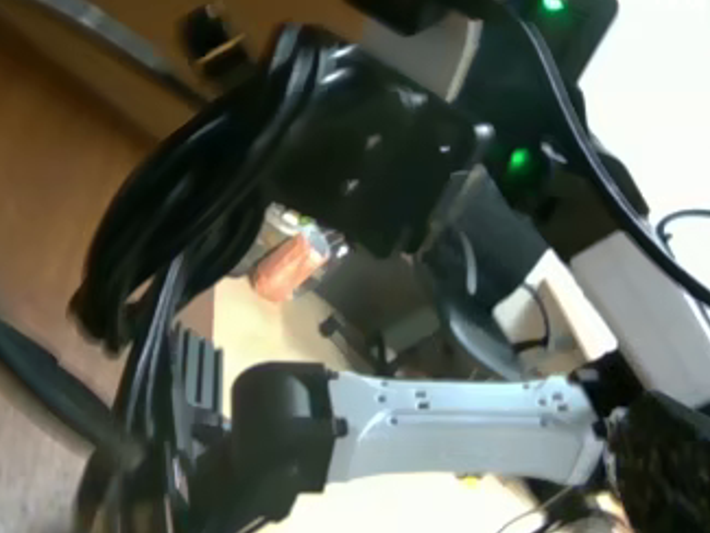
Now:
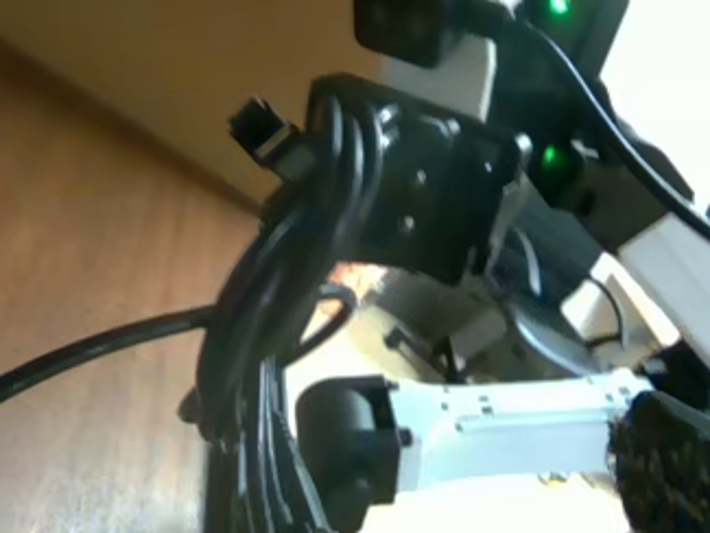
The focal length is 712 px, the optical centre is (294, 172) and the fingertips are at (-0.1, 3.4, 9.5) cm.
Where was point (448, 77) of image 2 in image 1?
[424, 51]
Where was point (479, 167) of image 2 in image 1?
[435, 147]
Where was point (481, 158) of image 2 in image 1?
[439, 139]
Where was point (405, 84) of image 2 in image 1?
[379, 49]
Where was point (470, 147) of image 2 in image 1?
[431, 127]
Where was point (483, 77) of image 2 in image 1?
[459, 58]
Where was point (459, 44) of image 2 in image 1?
[442, 19]
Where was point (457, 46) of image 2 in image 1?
[439, 21]
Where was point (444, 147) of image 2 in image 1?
[403, 118]
